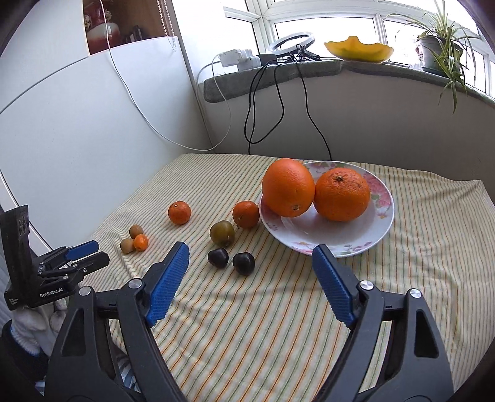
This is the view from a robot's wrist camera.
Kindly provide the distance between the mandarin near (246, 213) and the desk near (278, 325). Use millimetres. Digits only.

143

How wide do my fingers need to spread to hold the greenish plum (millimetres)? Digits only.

32

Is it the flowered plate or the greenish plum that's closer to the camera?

flowered plate

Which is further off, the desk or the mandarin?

mandarin

